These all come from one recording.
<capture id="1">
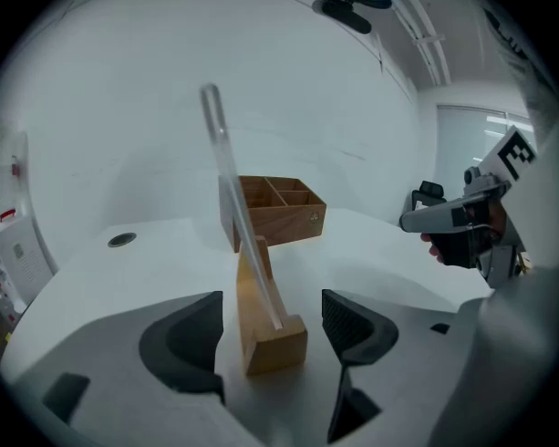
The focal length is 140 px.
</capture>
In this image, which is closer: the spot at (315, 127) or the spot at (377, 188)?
the spot at (315, 127)
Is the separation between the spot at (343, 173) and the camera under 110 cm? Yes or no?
yes
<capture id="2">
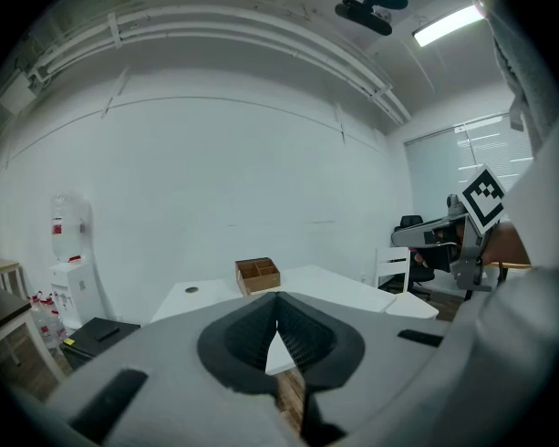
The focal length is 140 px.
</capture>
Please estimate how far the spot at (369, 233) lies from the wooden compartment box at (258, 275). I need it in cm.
about 159.4 cm
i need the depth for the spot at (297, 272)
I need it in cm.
about 85.0 cm
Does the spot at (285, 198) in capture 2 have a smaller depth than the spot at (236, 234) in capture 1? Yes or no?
no
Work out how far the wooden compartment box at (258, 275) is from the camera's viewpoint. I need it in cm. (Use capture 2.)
about 64.7 cm
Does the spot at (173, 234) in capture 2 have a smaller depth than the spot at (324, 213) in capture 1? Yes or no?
no
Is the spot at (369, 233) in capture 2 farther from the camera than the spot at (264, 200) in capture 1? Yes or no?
yes
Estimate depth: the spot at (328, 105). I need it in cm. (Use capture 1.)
about 61.8 cm
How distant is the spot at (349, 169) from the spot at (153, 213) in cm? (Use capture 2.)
about 192.0 cm
